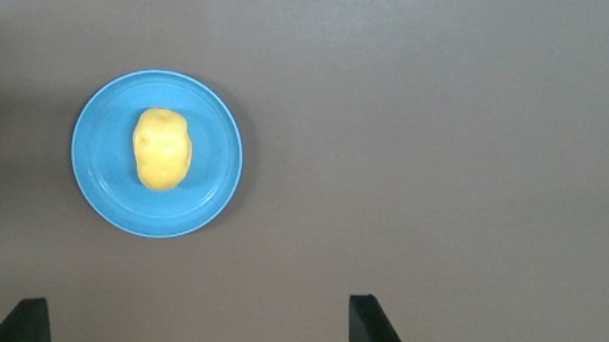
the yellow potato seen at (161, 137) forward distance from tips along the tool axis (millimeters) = 390
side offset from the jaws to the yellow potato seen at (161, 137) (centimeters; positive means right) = -6.3
